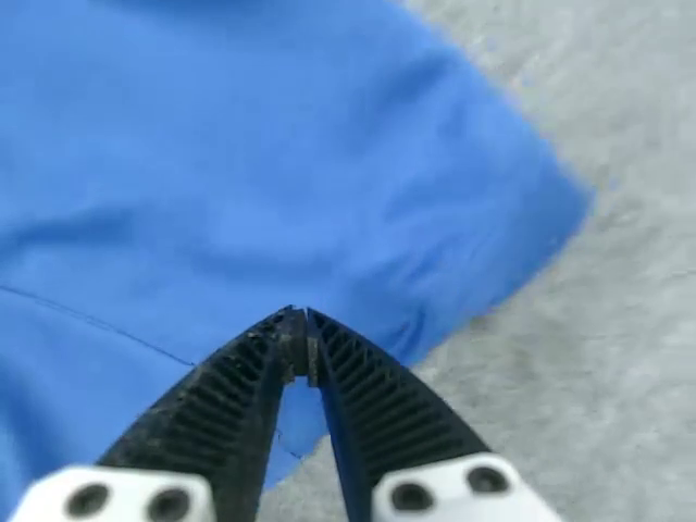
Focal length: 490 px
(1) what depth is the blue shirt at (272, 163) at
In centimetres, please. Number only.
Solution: 15.5
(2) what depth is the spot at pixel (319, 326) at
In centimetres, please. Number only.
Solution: 12.3
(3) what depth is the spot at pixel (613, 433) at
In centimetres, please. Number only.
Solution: 19.9
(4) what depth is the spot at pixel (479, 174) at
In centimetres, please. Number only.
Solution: 16.6
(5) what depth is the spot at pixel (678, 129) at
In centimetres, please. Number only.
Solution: 17.6
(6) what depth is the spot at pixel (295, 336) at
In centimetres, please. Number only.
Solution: 11.9
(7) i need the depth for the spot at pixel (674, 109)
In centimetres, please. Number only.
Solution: 17.5
